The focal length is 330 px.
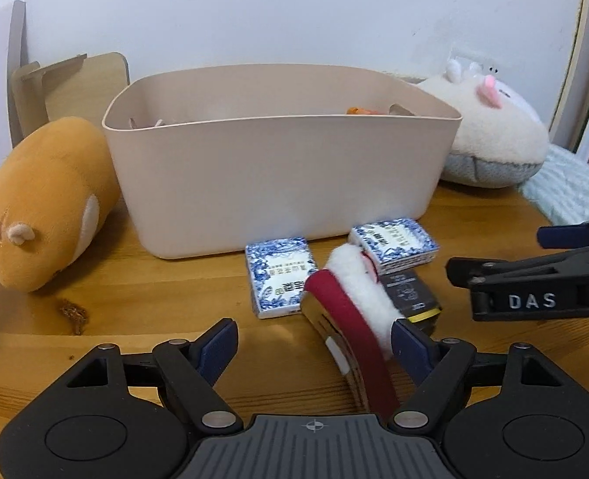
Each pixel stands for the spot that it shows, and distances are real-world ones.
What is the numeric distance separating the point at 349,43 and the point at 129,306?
19.93 inches

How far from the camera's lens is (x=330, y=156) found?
0.705 ft

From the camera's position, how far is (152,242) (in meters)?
0.23

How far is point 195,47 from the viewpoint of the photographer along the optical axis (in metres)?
0.44

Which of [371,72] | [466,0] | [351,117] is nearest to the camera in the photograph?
[351,117]

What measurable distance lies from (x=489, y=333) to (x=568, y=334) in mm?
94

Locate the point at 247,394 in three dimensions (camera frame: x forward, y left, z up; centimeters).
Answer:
(17.3, 2.8, -8.9)

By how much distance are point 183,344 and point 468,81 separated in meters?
0.41

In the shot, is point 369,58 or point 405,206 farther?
point 369,58

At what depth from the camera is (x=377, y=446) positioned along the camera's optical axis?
0.169 ft

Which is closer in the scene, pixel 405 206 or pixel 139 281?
pixel 139 281

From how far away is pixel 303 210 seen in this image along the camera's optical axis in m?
0.24

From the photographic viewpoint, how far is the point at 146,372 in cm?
8.7

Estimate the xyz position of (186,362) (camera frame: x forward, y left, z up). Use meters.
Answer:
(0.086, 0.032, -0.035)

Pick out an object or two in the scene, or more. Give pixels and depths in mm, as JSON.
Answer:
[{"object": "worktop", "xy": [142, 310], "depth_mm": 214}, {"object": "red-and-white plush", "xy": [356, 292], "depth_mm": 173}]

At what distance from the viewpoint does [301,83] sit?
365 millimetres

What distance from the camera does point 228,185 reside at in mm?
210

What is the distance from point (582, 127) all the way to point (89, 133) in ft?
3.43
